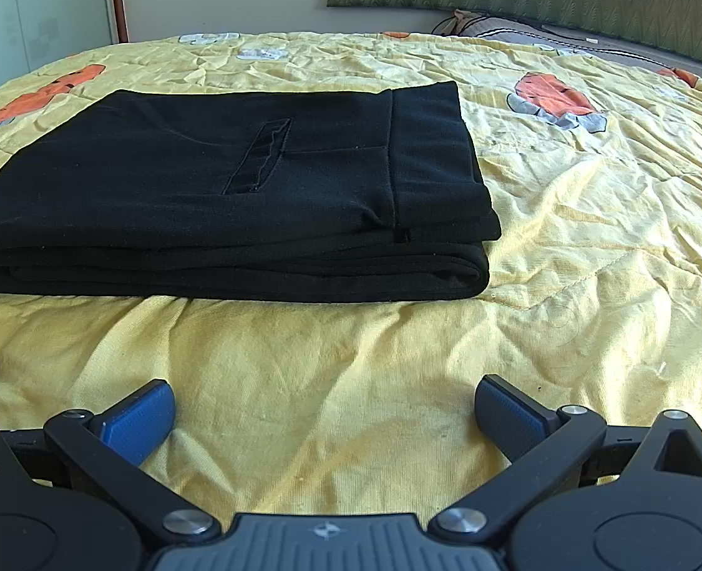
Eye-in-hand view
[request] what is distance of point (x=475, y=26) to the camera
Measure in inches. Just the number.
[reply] 40.2
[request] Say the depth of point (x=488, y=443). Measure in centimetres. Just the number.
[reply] 13.3
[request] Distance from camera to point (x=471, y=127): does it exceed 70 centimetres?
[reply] no
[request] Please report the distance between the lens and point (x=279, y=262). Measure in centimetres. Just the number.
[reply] 18.1
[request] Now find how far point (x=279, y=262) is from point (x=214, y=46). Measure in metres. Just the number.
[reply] 0.559
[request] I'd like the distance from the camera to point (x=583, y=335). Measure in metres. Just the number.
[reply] 0.165
